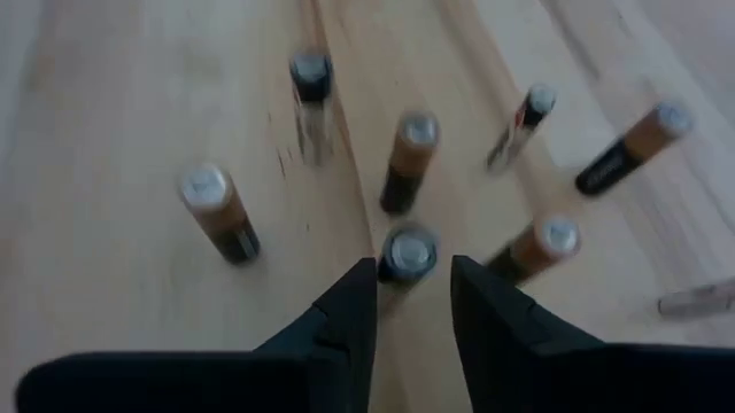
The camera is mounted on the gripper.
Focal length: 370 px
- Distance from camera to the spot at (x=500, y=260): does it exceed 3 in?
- yep
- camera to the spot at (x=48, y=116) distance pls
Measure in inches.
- 6.2 in from the camera.
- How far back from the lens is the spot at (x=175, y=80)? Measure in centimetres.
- Approximately 17.2 cm.
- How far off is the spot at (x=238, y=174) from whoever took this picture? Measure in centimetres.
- The camera is 15.4 cm from the spot at (x=238, y=174).
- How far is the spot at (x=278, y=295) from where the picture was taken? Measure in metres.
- 0.134 m.
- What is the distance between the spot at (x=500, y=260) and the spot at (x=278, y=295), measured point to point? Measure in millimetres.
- roughly 78 mm
